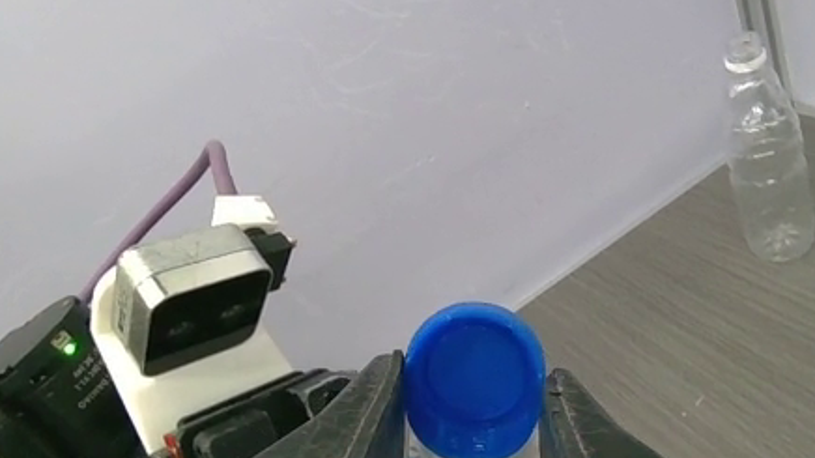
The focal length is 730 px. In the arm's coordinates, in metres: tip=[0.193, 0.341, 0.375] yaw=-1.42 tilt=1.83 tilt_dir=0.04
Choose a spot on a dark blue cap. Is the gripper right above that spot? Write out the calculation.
Dark blue cap: pixel (475, 359)
Going straight down, the gripper lands at: (471, 383)
Offset right in the picture ≈ 0.005 m
Offset up in the picture ≈ -0.004 m
Picture right, in the arm's axes = (cos(yaw), sin(yaw)) = (cos(-1.42), sin(-1.42)) = (0.150, -0.989)
Picture up, in the arm's axes = (-sin(yaw), cos(yaw)) = (0.989, 0.150)
Move = offset right × picture right + offset up × picture up = 0.005 × (0.150, -0.989) + (-0.004) × (0.989, 0.150) = (-0.003, -0.006) m
Goal = tip + move = (0.193, 0.341) + (-0.003, -0.006) = (0.190, 0.335) m
Length of the move = √((-0.003)² + (-0.006)²) = 0.007 m
Lined up (within 0.02 m)? 0.007 < 0.02, so yes
